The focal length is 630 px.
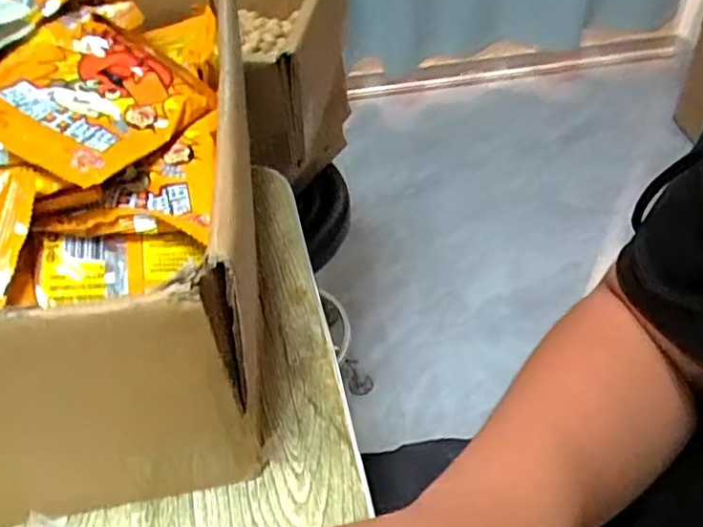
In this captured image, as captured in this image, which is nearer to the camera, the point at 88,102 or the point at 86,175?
the point at 86,175

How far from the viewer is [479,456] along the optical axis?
0.941 feet

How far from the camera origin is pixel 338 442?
14.38 inches

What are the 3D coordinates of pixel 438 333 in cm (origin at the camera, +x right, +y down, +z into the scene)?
(18.6, 15.0, 135.5)

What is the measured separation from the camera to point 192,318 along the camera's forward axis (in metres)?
0.237

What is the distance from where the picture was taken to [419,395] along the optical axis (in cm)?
122.2

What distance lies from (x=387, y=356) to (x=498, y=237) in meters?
0.460

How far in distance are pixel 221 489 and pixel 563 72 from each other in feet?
7.208

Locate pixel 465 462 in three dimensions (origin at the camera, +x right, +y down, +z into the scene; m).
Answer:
(0.051, 0.089, 0.284)

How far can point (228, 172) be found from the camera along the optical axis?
270mm

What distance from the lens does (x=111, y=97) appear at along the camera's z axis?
343 mm

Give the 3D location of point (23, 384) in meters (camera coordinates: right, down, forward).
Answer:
(-0.131, 0.048, 0.250)

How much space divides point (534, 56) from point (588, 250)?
3.337 feet

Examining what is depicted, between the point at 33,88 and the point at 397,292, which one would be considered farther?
the point at 397,292

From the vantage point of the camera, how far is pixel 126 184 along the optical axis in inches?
13.15

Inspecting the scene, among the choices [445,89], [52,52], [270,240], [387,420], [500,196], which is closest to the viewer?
[52,52]

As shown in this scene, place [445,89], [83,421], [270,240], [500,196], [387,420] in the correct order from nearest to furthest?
1. [83,421]
2. [270,240]
3. [387,420]
4. [500,196]
5. [445,89]

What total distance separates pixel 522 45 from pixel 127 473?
2.216 meters

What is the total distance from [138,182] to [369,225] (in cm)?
133.5

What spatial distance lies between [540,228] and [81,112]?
1376mm

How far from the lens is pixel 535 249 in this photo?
1.513 m

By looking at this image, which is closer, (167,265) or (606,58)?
(167,265)

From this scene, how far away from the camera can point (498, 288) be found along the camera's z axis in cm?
143.4
